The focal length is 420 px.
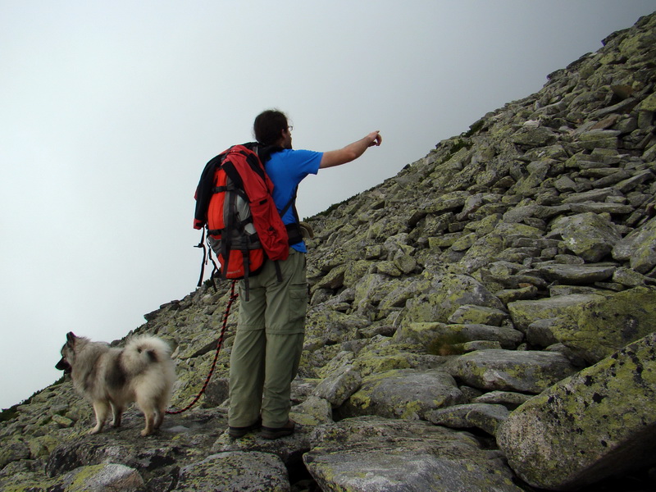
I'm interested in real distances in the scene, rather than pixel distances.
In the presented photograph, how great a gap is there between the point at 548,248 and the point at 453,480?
8487 mm

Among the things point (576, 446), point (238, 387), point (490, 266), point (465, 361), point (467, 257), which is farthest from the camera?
point (467, 257)

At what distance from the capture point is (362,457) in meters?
3.43

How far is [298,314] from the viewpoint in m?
4.34

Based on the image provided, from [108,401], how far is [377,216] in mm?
18738

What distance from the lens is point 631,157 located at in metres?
13.8

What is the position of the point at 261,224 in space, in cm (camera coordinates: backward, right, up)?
(-417, -67, 22)

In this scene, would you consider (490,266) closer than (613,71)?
Yes

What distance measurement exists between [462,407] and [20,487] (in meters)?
4.54

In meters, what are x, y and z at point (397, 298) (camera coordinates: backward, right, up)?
(-10.85, 1.78, -1.34)

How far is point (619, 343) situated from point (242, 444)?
3787mm

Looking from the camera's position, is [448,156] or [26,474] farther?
[448,156]

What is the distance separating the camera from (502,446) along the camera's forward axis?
3.16 meters

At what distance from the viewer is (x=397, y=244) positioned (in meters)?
15.2

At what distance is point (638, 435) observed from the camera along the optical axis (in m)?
2.62

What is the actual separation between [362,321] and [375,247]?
5.58 m

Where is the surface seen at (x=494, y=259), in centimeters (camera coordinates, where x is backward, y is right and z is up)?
(-1015, 396, -32)

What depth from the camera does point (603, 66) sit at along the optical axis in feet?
73.4

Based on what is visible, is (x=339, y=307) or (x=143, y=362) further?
(x=339, y=307)

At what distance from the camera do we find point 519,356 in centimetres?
514

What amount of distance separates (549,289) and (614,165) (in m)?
8.61

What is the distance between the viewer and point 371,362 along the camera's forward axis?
6.57 meters

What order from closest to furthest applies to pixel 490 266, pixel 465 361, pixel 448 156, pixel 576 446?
pixel 576 446
pixel 465 361
pixel 490 266
pixel 448 156
